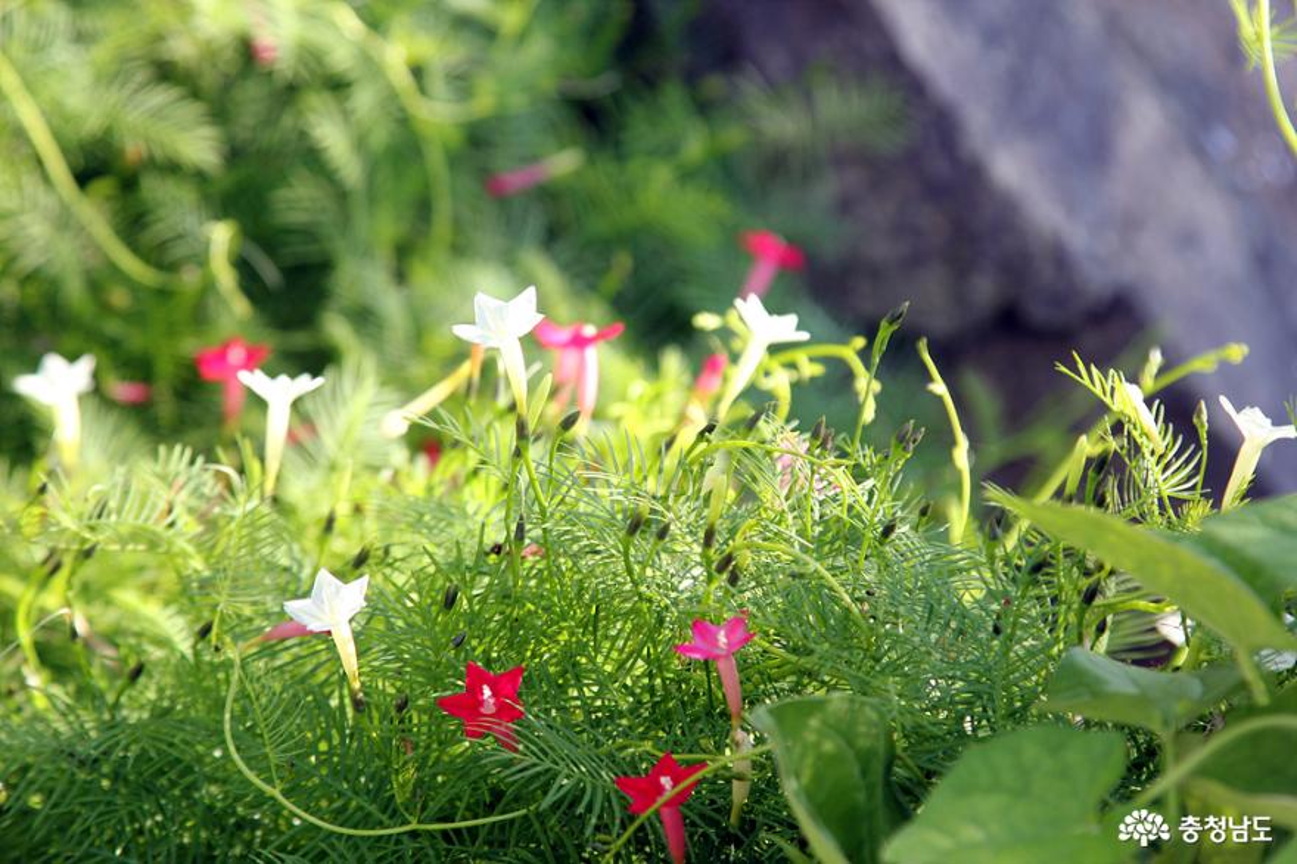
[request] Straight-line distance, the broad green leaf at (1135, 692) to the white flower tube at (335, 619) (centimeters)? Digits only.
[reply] 19.4
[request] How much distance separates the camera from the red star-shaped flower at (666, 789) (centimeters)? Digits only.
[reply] 48.1
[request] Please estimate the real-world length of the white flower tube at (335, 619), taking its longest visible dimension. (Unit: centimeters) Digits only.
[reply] 3.6
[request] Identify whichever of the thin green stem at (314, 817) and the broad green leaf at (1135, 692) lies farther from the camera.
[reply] thin green stem
